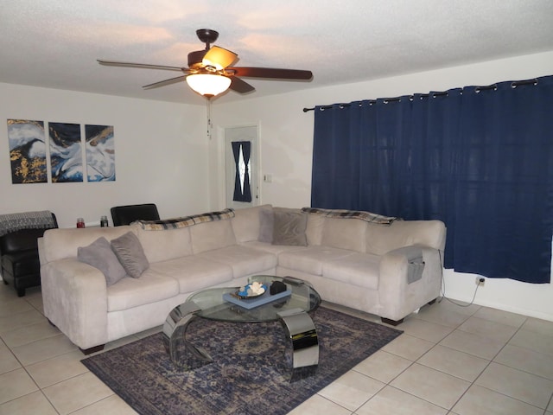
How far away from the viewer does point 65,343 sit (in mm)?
3137

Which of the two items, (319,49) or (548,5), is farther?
(319,49)

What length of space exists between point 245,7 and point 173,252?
250 cm

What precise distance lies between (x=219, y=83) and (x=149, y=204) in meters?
3.42

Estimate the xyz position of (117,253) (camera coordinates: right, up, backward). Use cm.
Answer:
(-138, -40, -335)

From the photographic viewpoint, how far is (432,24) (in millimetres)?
2705

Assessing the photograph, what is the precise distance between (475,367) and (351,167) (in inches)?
104

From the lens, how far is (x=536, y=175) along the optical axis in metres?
3.46

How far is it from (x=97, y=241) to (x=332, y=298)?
2.25m

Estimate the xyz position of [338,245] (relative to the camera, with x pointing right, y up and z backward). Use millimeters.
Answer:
(705, -439, -4402)

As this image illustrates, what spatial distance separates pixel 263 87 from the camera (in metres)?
5.05

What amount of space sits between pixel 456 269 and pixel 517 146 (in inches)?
51.9

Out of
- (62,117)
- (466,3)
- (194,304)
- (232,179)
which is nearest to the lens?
(466,3)

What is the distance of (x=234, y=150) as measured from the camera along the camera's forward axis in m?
6.39

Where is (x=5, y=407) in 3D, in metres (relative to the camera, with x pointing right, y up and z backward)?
(-1.64, -1.21, -2.33)

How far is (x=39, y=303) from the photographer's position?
13.1ft

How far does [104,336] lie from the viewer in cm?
297

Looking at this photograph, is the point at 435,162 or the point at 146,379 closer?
the point at 146,379

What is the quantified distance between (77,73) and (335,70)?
2.76 metres

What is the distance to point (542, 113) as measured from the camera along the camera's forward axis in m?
3.39

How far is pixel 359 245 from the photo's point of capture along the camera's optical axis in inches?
167

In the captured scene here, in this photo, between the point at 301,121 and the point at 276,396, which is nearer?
the point at 276,396

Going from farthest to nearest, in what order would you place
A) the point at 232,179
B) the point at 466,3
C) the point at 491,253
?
the point at 232,179
the point at 491,253
the point at 466,3
